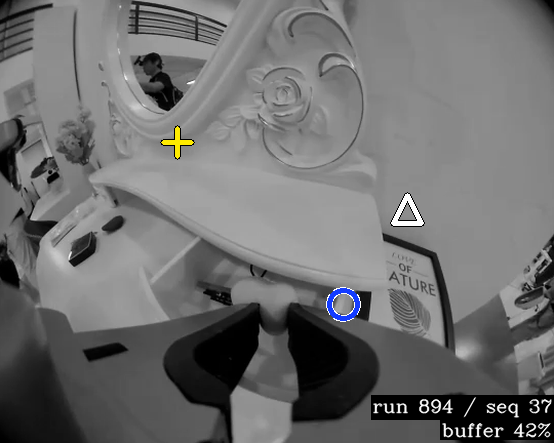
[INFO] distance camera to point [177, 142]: 24.5 cm.
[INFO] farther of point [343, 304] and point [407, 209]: Point [407, 209].
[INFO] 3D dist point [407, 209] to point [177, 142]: 40.5 cm.
